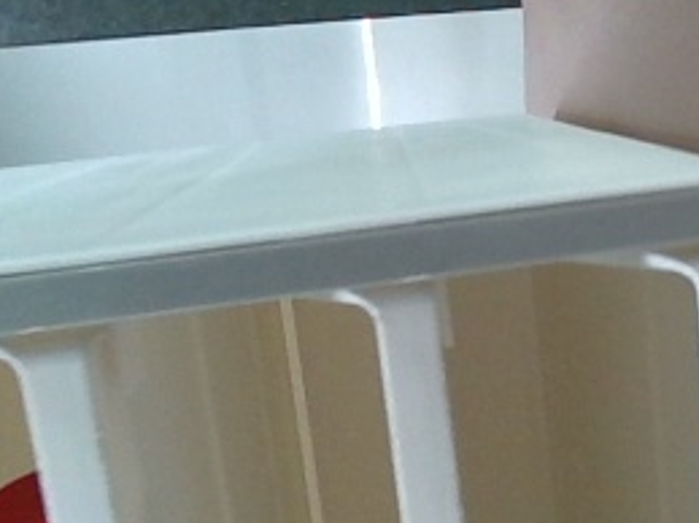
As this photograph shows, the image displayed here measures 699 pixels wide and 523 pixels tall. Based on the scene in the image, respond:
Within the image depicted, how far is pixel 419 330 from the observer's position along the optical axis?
0.21 meters

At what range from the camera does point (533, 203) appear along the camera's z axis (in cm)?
19.7

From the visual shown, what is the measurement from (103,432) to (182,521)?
58 mm

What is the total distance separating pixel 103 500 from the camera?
215mm

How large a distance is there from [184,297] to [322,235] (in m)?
0.03

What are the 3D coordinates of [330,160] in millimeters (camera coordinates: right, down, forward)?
(-5, -33, 347)

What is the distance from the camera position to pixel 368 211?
0.21 m

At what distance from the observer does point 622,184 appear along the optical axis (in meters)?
0.20

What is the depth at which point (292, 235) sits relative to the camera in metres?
0.20

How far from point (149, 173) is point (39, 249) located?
0.18 meters

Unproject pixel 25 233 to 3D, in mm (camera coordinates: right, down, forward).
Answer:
(-69, -7, 247)

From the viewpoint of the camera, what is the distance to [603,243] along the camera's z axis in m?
0.20

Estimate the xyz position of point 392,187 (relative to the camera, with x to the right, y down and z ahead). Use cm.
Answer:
(1.1, -1.8, 24.9)

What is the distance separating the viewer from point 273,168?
0.35 m

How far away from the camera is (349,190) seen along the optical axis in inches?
10.01
